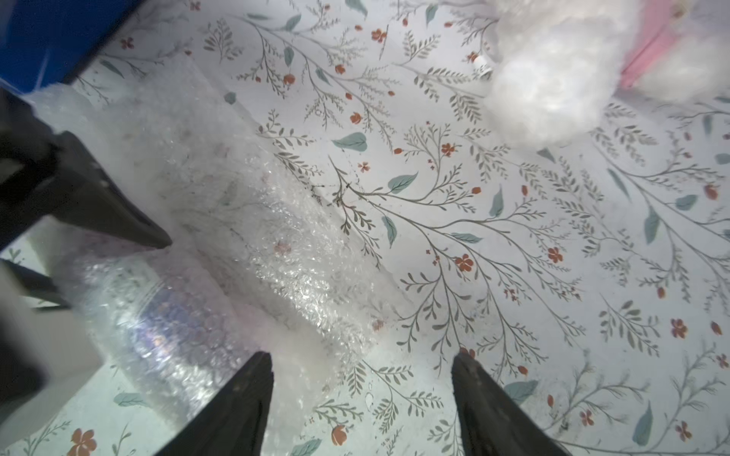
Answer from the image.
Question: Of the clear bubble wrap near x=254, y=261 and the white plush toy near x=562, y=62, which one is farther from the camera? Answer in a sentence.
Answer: The clear bubble wrap is more distant.

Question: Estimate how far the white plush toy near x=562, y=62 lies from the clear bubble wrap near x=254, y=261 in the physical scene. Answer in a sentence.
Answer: I'd say 25.2 centimeters.

